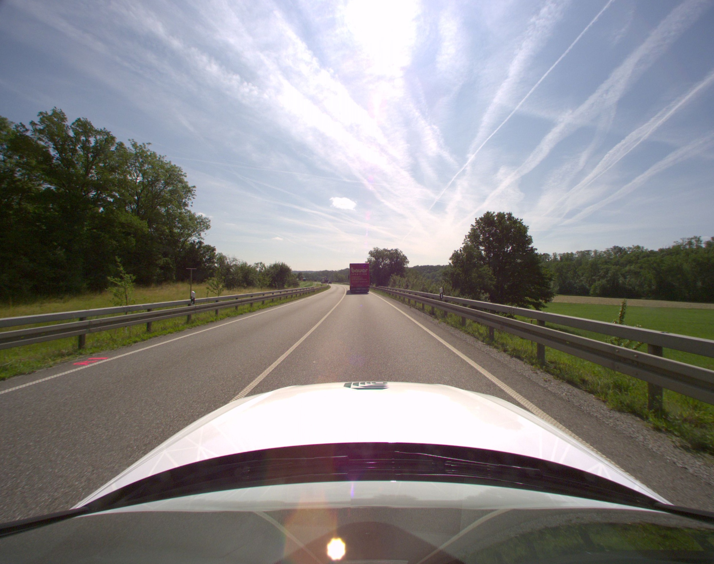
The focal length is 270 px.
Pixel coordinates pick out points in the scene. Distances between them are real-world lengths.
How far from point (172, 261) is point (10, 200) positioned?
19.8 metres

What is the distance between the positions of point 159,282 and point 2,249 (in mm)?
19564

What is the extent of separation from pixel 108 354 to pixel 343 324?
5.99 meters

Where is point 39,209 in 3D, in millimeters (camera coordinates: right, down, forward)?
(-38629, -8413, 31979)

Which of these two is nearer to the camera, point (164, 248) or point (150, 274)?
point (150, 274)

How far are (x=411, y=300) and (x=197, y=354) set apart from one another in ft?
53.3

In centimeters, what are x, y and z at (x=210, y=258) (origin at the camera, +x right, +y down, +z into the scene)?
(-3068, -437, 5417)

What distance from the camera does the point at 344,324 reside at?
9267 mm

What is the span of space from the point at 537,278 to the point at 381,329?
52.8 m

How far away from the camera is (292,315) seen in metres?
12.2

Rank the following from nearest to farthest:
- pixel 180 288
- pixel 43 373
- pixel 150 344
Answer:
pixel 43 373, pixel 150 344, pixel 180 288

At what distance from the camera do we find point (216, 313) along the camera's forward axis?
12.2 meters

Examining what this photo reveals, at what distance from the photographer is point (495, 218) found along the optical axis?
185 feet

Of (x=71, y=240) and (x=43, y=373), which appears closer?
(x=43, y=373)

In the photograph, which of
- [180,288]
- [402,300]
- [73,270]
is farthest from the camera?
[180,288]

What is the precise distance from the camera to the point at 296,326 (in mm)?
8956

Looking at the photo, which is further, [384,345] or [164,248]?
[164,248]

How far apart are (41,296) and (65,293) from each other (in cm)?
242

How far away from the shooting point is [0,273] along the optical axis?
76.5 feet

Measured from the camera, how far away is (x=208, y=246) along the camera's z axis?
54127mm

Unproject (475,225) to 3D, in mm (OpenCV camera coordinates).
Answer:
(23527, -11208, 55476)

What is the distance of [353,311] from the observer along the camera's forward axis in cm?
1311

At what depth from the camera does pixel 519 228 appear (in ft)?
170
